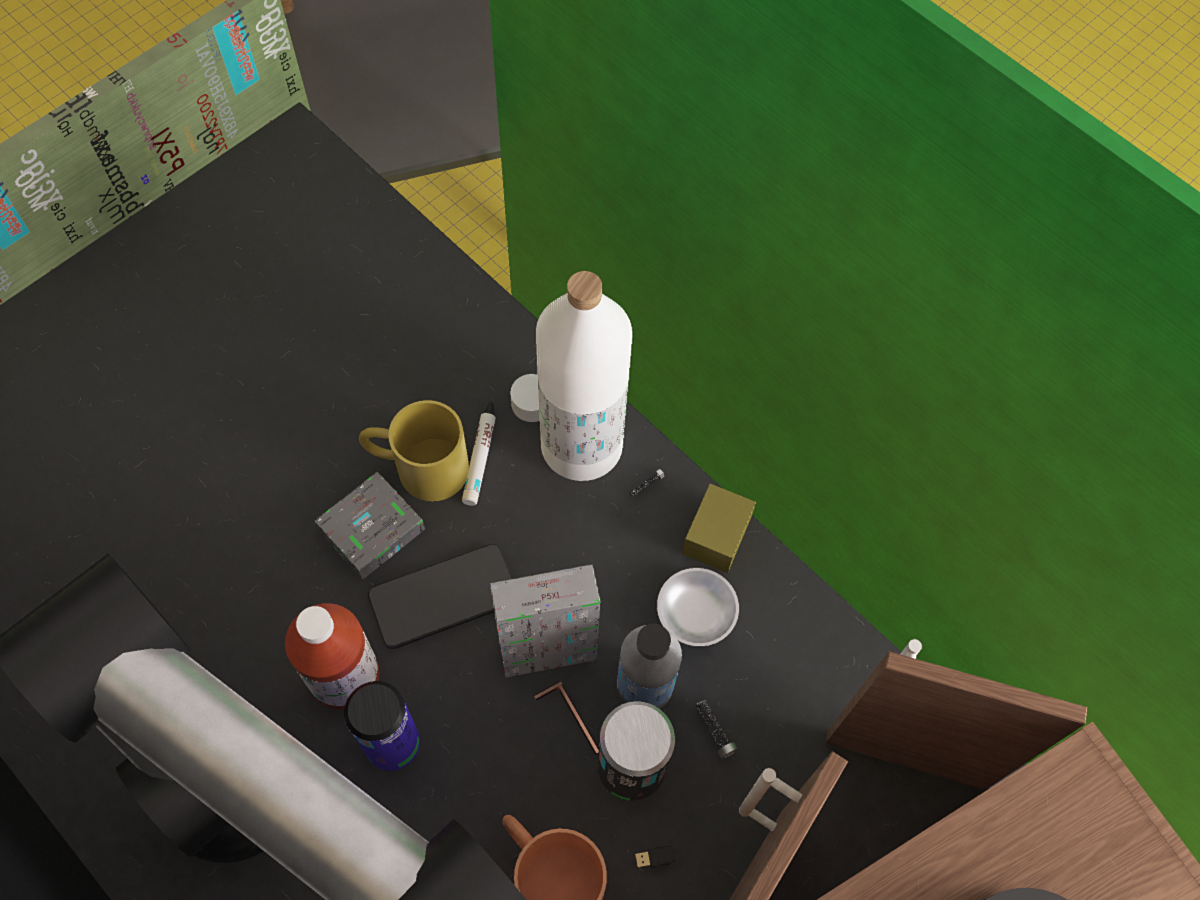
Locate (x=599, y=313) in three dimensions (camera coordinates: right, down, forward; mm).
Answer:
(0, -119, 1125)

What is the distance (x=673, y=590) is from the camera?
1.304 m

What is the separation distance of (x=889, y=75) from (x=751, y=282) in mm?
490

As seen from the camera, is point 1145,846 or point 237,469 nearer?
point 1145,846

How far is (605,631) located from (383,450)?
300 millimetres

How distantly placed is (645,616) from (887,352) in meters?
0.501

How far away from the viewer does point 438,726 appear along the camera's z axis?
125.0 centimetres

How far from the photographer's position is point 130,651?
99.1cm

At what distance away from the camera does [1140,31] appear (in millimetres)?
2868

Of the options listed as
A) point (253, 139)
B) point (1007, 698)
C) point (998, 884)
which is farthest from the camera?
point (253, 139)

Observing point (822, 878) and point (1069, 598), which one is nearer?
point (822, 878)

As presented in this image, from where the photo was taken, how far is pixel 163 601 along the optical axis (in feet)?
4.259

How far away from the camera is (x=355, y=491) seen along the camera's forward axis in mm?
1325

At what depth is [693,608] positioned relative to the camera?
1303 mm

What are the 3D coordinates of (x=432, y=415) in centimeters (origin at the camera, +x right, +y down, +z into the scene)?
(-17.3, -3.6, 132.9)

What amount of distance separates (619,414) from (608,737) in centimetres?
32.0

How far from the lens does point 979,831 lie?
37.65 inches
